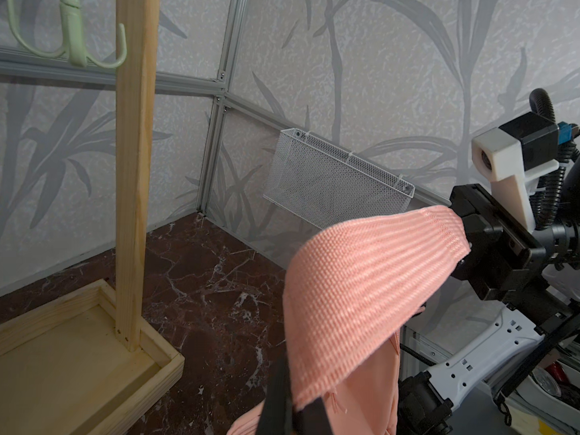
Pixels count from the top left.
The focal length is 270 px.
The distance between the lens and point (x=428, y=124) is 0.633 m.
The distance between the lens and point (x=157, y=315) is 0.573 m.
The distance between the lens and point (x=69, y=404) is 0.403 m.
The distance between the lens and point (x=264, y=122) is 0.791 m.
The distance between the lens and point (x=57, y=408) is 0.395 m.
The distance between the lens and point (x=243, y=140) is 0.852 m.
Point (x=0, y=307) appears at a camera distance of 0.485 m.
